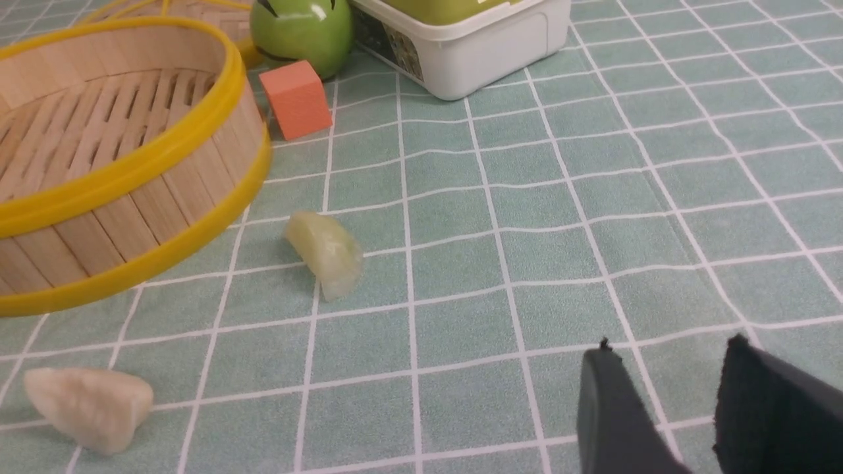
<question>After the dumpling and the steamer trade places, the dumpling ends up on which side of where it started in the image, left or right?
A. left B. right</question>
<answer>A. left</answer>
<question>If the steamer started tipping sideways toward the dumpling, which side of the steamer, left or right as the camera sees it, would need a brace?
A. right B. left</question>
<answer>A. right</answer>
